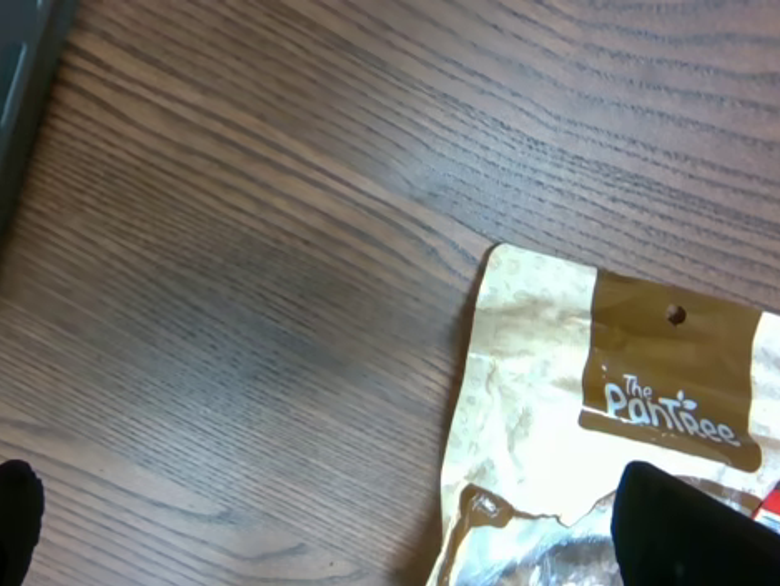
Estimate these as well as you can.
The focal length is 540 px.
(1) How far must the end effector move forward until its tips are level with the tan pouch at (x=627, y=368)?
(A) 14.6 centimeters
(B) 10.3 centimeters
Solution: B
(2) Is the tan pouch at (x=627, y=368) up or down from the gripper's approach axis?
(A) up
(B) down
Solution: B
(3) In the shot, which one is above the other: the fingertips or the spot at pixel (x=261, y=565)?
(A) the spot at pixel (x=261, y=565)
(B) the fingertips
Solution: B
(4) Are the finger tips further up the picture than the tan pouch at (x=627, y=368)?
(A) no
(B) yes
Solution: A
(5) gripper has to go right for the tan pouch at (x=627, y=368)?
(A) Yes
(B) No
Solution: A
